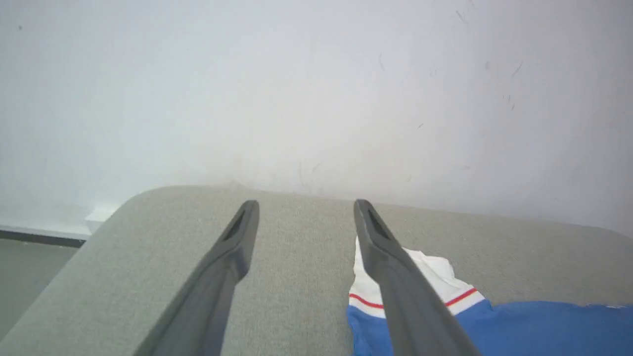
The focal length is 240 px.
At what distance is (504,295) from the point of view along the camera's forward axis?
302mm

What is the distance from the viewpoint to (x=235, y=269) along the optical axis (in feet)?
0.255

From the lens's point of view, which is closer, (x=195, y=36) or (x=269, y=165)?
(x=195, y=36)

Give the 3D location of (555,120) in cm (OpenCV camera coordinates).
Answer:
(53.3, -11.2, 51.4)

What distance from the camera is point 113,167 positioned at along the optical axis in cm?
57.4

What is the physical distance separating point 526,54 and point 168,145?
75.6 cm

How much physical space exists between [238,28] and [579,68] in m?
0.667

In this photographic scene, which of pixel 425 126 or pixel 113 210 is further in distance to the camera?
pixel 113 210

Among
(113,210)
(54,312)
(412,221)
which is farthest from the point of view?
(113,210)

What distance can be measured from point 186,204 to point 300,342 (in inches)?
11.42

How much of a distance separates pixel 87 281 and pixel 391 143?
546 millimetres

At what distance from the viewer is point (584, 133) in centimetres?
52.9

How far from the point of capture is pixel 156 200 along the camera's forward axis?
41.3 centimetres

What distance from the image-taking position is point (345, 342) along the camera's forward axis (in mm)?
235

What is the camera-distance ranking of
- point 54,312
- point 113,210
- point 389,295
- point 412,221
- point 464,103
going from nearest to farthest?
point 389,295, point 54,312, point 412,221, point 464,103, point 113,210

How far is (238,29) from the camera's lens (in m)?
0.423

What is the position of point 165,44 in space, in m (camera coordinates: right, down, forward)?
(-0.270, -0.231, 0.433)

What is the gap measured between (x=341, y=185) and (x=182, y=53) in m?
0.430

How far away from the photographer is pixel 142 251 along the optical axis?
0.311 metres

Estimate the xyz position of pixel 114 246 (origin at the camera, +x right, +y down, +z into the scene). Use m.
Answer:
(-0.267, 0.101, 0.318)

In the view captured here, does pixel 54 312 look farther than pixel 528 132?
No

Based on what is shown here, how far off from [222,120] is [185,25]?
0.178 metres

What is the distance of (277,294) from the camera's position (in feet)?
0.890
